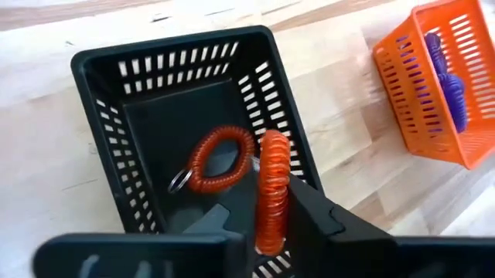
Does the black basket located at (167,88) have to move farther from or closer to the camera to get to the orange-red spring keychain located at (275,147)? -> closer
In terms of the image's left and right, which way does the black basket located at (167,88) go to reach the orange basket located at (449,18)? -> right
To reach the orange basket located at (449,18) in this image, which way should the orange-red spring keychain go vertically? -> up
